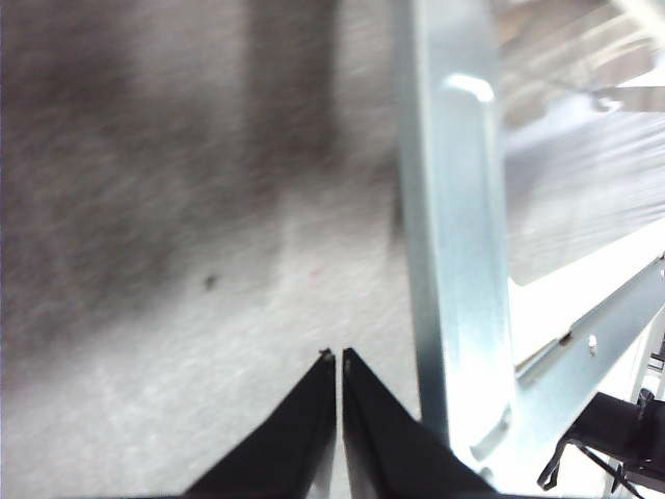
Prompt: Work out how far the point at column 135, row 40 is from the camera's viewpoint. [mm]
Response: approximately 103 mm

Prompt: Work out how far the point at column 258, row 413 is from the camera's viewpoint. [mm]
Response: approximately 159 mm

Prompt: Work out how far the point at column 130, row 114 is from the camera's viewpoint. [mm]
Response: approximately 106 mm

